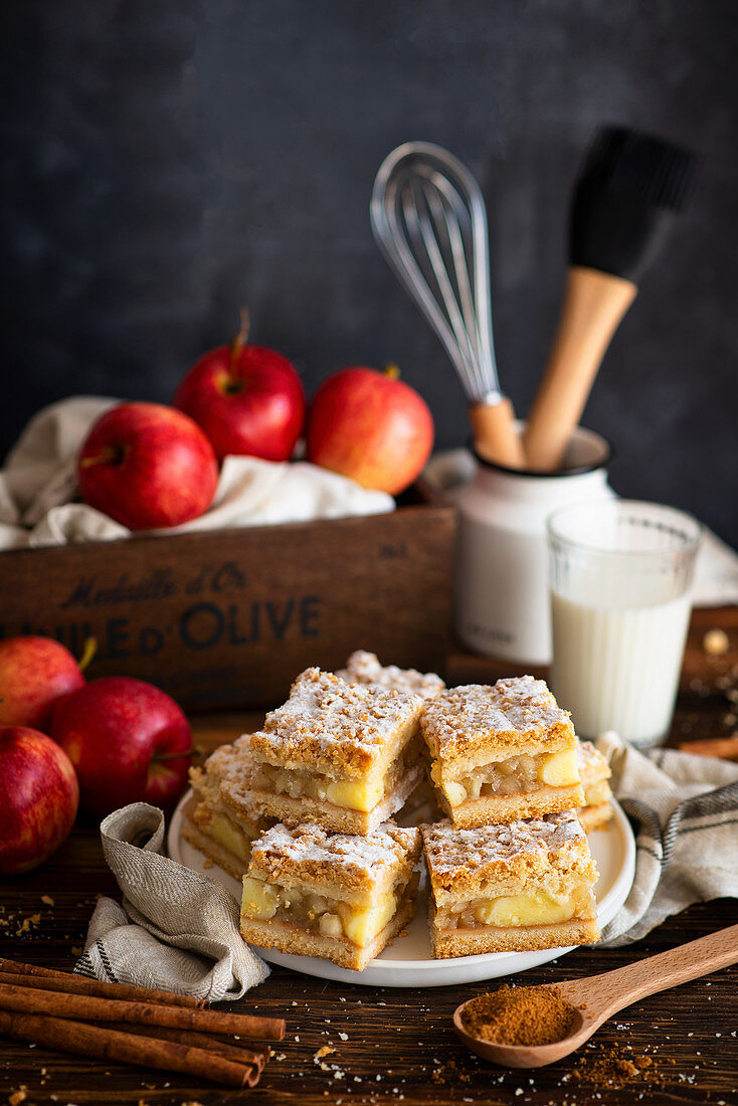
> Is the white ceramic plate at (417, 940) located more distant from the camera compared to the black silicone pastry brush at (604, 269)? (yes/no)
No.
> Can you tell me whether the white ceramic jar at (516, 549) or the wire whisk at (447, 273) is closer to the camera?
The white ceramic jar.
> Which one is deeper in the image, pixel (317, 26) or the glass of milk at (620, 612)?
Pixel (317, 26).
